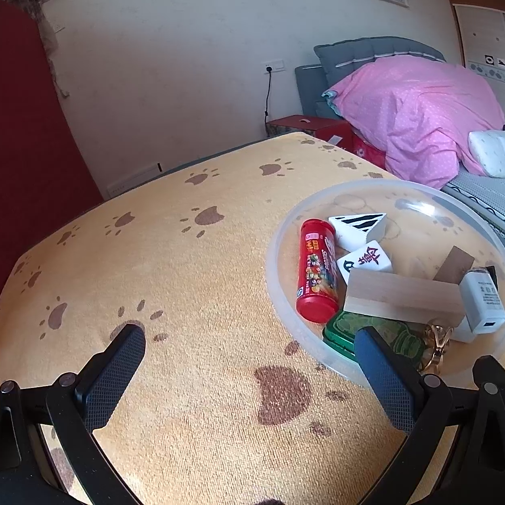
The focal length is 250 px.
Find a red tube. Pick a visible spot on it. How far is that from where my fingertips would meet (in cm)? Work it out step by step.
Where the fingertips would meet: at (247, 319), depth ≈ 13.1 cm
Red tube: at (316, 305), depth ≈ 15.9 cm
Forward = object depth − fingertip depth = 15.9 − 13.1 = 2.8 cm
Right of the fingertips ≈ 4.5 cm
Down from the fingertips ≈ -0.1 cm
Straight-line distance = √(forward² + right² + down²) = √(2.8² + 4.5² + (-0.1)²) = 5.3 cm
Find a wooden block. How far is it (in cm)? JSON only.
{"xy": [379, 294], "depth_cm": 14.3}
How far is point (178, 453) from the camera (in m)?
0.121
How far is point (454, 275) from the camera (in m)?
0.154
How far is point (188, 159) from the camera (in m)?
1.538
